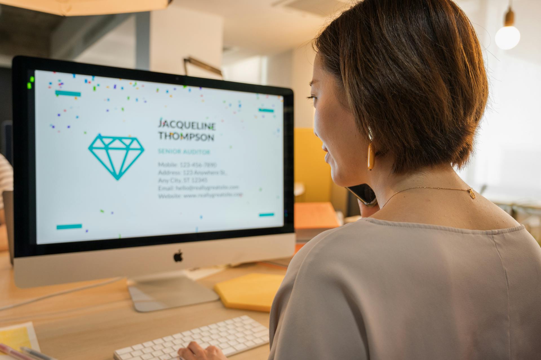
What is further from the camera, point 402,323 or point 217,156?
point 217,156

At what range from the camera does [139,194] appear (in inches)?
32.0

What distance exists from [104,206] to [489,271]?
70 centimetres

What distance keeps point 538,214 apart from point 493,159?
167cm

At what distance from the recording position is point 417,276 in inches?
16.8

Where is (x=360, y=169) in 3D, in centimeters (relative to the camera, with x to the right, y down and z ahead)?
(15, -2, 60)

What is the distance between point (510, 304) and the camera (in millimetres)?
483

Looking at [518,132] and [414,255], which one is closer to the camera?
[414,255]

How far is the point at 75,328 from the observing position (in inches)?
27.6

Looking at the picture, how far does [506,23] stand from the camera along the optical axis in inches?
93.7

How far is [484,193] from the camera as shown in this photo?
11.3 ft

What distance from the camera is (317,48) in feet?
2.03

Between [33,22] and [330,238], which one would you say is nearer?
[330,238]

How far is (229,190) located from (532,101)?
10.9ft

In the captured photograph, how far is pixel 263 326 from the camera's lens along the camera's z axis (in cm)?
71

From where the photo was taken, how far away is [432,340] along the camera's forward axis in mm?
438

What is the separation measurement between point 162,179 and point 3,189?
3.48 ft

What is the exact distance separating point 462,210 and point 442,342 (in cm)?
17

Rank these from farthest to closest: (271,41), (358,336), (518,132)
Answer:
1. (271,41)
2. (518,132)
3. (358,336)

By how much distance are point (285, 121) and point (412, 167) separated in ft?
1.62

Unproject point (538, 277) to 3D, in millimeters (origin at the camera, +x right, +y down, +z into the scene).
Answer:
(369, 135, 511)

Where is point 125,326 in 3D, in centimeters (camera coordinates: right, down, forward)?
(-28, 28, 71)

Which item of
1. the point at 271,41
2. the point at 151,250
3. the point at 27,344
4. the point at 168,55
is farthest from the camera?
the point at 271,41
